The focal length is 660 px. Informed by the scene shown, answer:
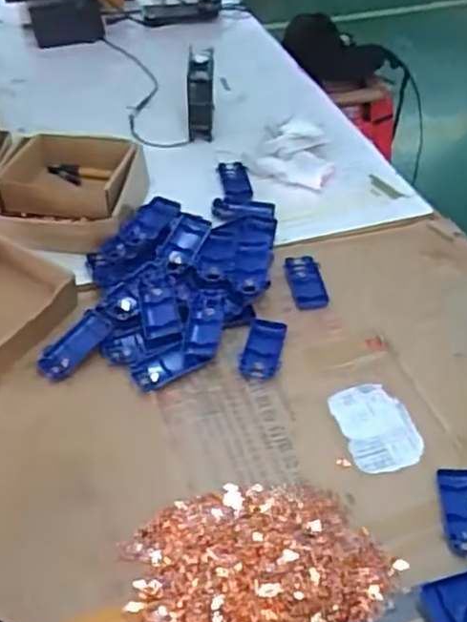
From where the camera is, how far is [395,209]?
1.037 meters

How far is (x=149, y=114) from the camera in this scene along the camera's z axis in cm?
121.9

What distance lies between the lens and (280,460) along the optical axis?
2.327 ft

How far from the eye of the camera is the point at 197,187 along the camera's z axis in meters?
1.042

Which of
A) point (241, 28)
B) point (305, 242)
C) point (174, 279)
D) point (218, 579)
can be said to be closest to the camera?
point (218, 579)

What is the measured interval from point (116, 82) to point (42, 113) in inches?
5.77

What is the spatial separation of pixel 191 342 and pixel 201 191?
0.325 meters

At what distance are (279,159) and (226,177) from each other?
3.75 inches

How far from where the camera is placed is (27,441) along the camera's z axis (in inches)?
28.71

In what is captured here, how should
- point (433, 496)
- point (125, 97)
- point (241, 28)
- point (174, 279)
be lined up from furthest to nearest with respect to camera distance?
point (241, 28), point (125, 97), point (174, 279), point (433, 496)

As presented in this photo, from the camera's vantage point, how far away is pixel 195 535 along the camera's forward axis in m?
0.629

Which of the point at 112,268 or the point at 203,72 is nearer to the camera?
the point at 112,268

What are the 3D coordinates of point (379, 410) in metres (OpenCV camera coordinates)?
(0.170, 0.116, 0.756)

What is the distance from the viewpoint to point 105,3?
4.601 ft

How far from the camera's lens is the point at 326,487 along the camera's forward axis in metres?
0.679

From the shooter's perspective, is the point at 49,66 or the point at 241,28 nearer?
the point at 49,66

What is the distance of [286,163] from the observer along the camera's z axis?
1.083 metres

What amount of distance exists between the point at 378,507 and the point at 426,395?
0.173m

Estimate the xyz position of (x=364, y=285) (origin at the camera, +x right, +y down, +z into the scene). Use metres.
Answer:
(0.179, -0.034, 0.901)

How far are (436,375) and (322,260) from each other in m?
0.235

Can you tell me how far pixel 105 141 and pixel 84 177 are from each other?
6.2 cm

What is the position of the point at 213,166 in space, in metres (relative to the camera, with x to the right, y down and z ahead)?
(-0.031, -0.231, 1.081)

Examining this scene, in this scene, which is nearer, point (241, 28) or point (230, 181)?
point (230, 181)
